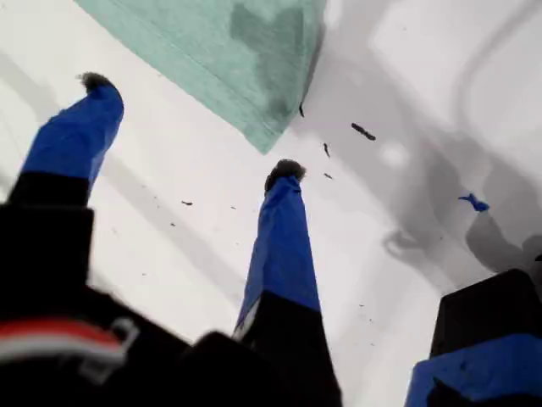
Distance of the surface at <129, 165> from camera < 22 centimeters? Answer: No
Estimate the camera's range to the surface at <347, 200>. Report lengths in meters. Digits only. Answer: 0.246
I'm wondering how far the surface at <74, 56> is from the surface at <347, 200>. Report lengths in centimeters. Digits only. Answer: 23.2
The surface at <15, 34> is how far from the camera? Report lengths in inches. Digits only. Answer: 13.6
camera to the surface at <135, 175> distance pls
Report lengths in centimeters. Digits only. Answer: 33.6
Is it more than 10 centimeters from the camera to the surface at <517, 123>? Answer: Yes
